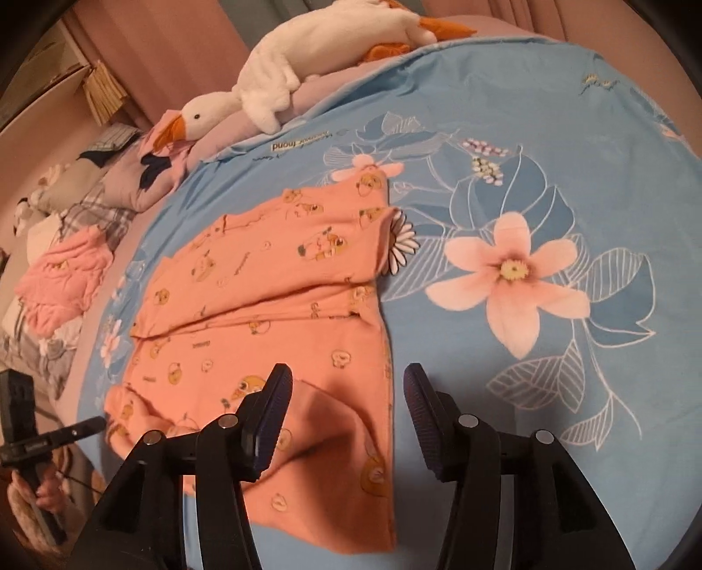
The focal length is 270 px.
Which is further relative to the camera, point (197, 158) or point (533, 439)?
point (197, 158)

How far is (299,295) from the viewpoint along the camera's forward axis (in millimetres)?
207

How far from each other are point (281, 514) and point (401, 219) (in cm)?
23.8

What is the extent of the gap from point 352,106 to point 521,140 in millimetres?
319

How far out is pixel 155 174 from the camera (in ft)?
2.12

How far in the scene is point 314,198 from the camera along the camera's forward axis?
10.71 inches

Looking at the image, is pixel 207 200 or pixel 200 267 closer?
pixel 200 267

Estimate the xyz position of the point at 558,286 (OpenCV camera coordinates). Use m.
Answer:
(0.131, -0.009, 0.133)

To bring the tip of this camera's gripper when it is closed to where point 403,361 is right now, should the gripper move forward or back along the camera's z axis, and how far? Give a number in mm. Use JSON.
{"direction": "forward", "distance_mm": 27}

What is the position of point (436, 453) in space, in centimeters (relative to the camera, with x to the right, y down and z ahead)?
(2.5, 4.5, 6.8)

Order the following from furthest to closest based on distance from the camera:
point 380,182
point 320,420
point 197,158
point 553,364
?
1. point 197,158
2. point 380,182
3. point 320,420
4. point 553,364

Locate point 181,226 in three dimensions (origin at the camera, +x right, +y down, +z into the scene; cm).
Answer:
(-31.0, -13.7, 41.4)

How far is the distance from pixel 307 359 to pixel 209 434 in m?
0.11

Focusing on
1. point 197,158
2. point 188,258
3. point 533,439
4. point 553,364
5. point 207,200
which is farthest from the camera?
point 197,158

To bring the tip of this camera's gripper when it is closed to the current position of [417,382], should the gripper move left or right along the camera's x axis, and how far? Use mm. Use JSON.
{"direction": "right", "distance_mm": 25}

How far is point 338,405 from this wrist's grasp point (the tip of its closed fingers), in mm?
32

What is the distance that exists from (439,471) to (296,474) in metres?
0.11

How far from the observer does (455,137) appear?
0.837 feet

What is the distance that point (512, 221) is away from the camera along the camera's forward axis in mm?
172

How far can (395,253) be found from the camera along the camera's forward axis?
20.2 centimetres

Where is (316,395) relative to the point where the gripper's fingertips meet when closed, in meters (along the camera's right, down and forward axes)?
(-0.022, 0.021, 0.029)

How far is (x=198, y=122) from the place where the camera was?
54.4 cm

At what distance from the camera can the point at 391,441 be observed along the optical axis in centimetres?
13.2

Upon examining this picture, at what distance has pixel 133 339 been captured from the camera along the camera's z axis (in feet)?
1.02

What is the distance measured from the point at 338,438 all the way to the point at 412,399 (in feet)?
0.20

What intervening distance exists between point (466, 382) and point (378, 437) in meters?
0.06

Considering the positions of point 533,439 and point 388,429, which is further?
point 388,429
